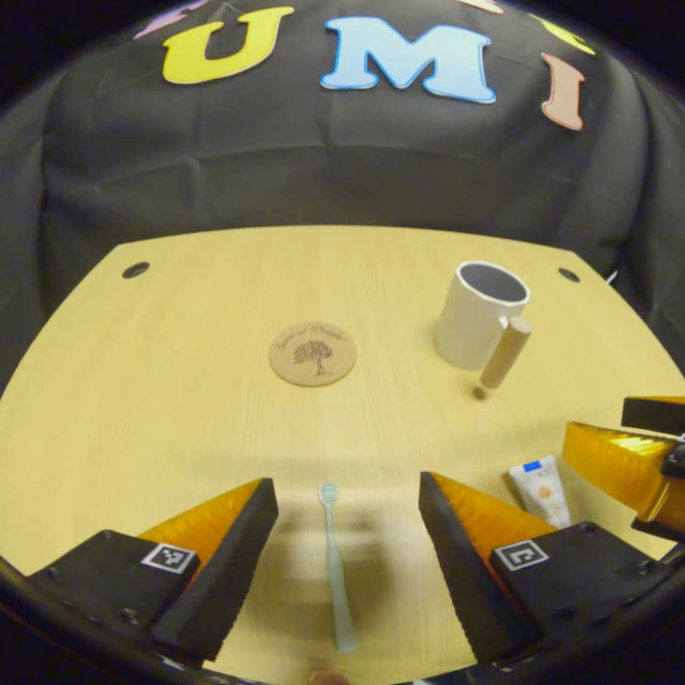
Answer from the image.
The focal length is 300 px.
(1) If a robot misplaced the toothbrush at (x=324, y=496) onto the cup at (x=464, y=329)'s location, which direction in the image fixes it, left or right?
Solution: Left
(2) To pass between the toothbrush at (x=324, y=496) and the cup at (x=464, y=329) without going around either, which side of the cup at (x=464, y=329) should the fingers skim past, left or right?
Solution: Left
(3) Were the photo printed and hung upside down on a wall, which of the toothbrush at (x=324, y=496) or the cup at (x=464, y=329) would be seen nearer the ceiling?
Solution: The toothbrush
